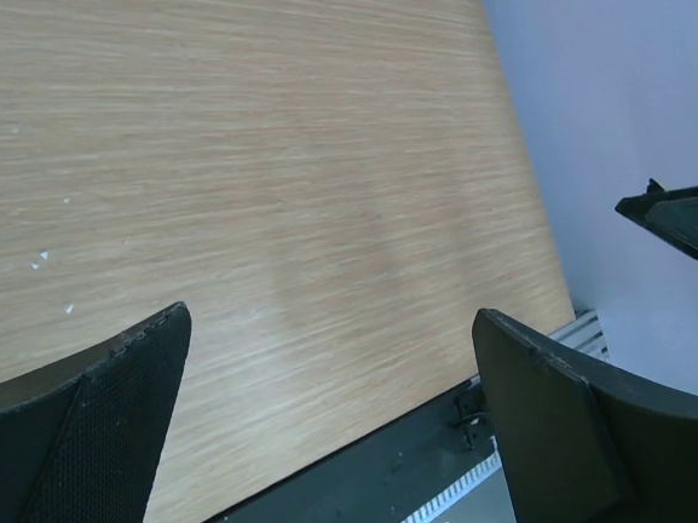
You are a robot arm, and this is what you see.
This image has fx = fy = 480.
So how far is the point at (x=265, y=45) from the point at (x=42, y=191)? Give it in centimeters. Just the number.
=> 30.7
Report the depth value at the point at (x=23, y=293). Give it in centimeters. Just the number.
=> 38.6
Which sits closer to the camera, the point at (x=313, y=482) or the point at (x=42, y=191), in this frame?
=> point at (x=42, y=191)
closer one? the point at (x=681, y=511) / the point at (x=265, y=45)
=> point at (x=681, y=511)
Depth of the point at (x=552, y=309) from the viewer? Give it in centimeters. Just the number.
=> 80.7
